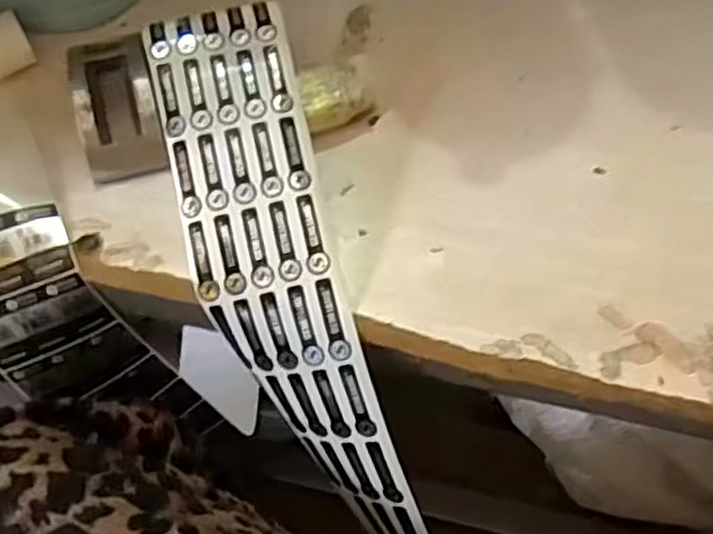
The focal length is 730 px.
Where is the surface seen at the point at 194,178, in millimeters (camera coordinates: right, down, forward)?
(-110, -60, 494)

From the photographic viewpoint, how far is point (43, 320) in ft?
1.679

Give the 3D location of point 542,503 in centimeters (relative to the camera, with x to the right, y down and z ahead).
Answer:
(21.6, 27.5, 85.9)

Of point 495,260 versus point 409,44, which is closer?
point 495,260

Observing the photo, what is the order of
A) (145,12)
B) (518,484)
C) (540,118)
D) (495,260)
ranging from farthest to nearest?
1. (518,484)
2. (145,12)
3. (540,118)
4. (495,260)

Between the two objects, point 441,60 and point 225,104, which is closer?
point 225,104

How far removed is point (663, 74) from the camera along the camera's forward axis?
572 millimetres

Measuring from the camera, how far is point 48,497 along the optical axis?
432 mm

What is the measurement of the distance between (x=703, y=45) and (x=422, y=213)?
26.4 centimetres

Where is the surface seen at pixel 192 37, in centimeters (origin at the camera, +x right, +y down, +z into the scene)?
(-11.6, -16.2, 51.6)

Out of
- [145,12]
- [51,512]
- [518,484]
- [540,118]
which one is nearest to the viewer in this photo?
[51,512]

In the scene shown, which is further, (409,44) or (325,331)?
(409,44)

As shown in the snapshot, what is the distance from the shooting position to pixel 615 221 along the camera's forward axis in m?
0.507

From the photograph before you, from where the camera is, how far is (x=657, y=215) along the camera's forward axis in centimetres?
51.1

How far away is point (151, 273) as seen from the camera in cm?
48.6

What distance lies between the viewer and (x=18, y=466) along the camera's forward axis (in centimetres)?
44.1

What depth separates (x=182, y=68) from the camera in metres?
0.511

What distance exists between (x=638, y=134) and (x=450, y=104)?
13.5cm

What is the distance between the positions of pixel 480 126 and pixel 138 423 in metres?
0.334

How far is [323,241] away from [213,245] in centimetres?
7.4

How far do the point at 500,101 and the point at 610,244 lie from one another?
0.140 meters

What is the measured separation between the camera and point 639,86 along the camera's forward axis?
0.566 meters

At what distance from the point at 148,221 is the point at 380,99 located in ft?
0.649
